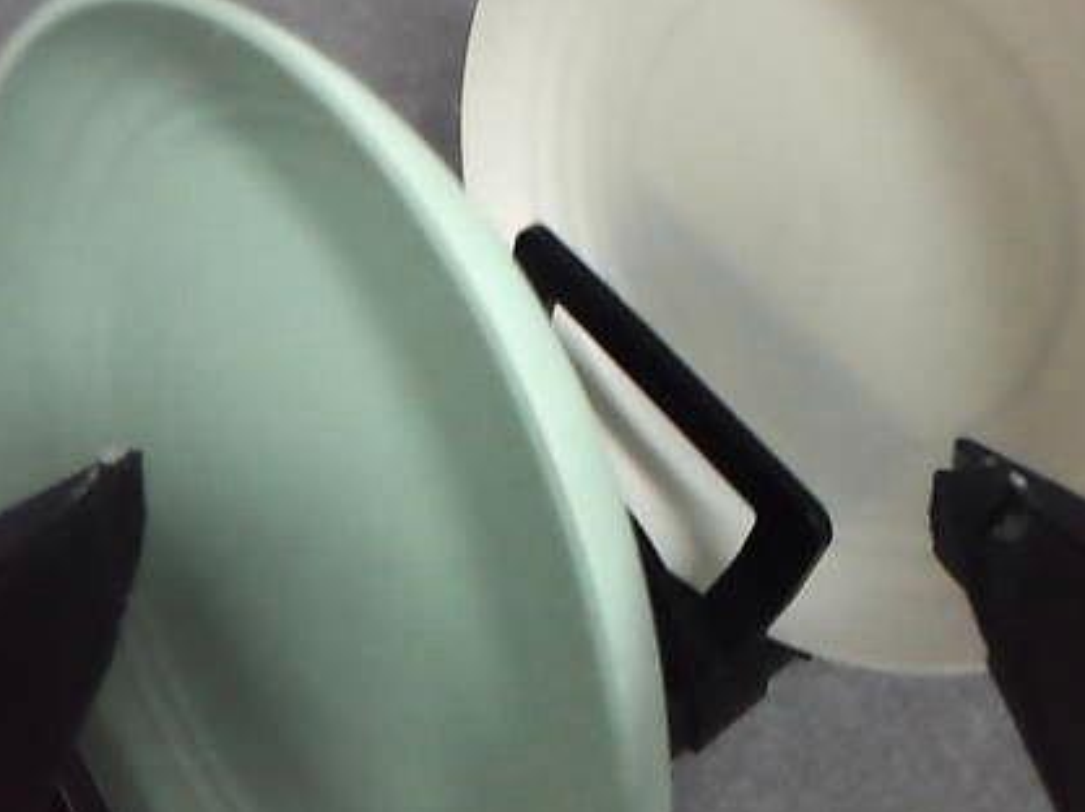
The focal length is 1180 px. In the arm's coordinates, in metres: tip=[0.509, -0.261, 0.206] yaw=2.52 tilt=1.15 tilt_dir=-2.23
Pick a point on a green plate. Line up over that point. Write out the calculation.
Green plate: pixel (282, 456)
Where the gripper would land: (516, 708)
Offset right in the picture ≈ -0.045 m
Offset up in the picture ≈ 0.059 m
Picture right, in the arm's axes = (cos(yaw), sin(yaw)) = (cos(2.52), sin(2.52)) = (-0.813, 0.582)
Picture up, in the arm's axes = (-sin(yaw), cos(yaw)) = (-0.582, -0.813)
Move = offset right × picture right + offset up × picture up = -0.045 × (-0.813, 0.582) + 0.059 × (-0.582, -0.813) = (0.002, -0.074) m
Target = tip + move = (0.509, -0.261) + (0.002, -0.074) = (0.511, -0.335) m
Distance to move = √(0.002² + (-0.074)²) = 0.074 m
Lined up before the move (within 0.02 m)? 0.074 ≥ 0.02, so no
